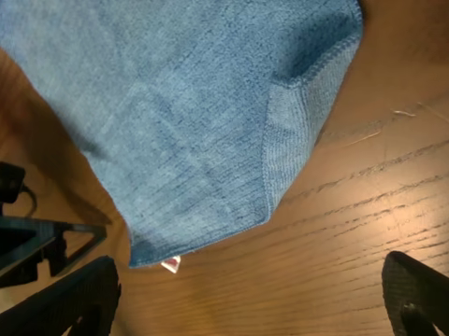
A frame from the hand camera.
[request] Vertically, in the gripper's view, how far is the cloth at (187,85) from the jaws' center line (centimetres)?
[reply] up 3.4 cm
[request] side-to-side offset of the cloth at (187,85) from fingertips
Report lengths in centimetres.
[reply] left 4.2 cm
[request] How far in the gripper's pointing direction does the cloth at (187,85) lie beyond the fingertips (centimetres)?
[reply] 15.1 cm
